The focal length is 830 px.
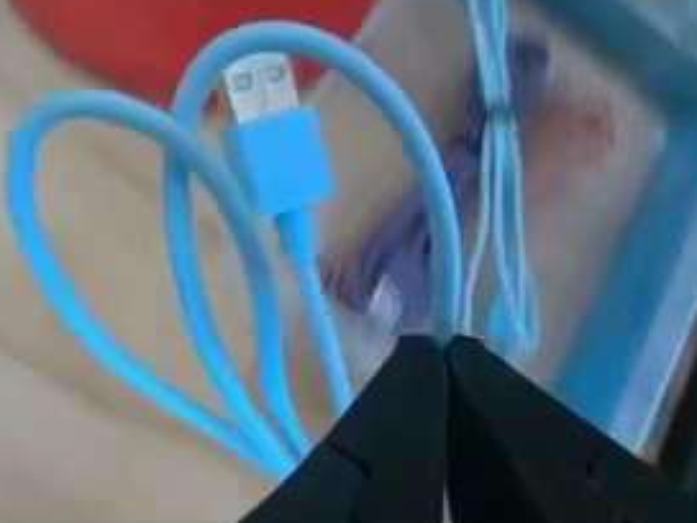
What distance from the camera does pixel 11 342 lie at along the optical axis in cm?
26.2

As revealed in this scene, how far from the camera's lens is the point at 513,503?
0.072 metres

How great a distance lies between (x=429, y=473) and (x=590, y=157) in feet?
0.960

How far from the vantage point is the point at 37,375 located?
263 mm

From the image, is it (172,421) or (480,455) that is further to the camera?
(172,421)

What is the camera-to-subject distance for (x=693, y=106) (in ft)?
1.165

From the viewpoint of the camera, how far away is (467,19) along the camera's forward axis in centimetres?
33.1

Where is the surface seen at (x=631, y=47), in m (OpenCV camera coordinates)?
(0.123, -0.093, 0.355)

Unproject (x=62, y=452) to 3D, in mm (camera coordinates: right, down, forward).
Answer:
(-88, 59, 261)

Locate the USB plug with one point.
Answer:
(278,147)

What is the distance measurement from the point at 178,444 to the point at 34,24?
149 millimetres

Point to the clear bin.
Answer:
[667, 147]

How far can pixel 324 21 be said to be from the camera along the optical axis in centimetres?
29.6

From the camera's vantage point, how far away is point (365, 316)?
0.289m

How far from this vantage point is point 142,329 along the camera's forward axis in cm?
27.6

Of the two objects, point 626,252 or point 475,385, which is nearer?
point 475,385

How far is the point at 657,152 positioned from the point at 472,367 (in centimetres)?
28.8

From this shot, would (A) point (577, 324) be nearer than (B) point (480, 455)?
No

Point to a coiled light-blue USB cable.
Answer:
(224, 249)

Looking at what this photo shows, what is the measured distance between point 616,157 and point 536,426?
289mm
